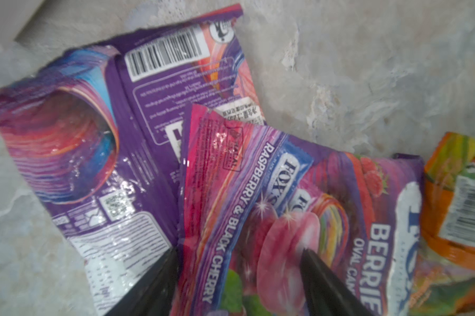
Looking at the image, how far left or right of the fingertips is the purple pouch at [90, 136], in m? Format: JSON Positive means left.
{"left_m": 0.068}

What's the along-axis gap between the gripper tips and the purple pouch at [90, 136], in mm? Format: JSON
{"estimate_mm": 11}

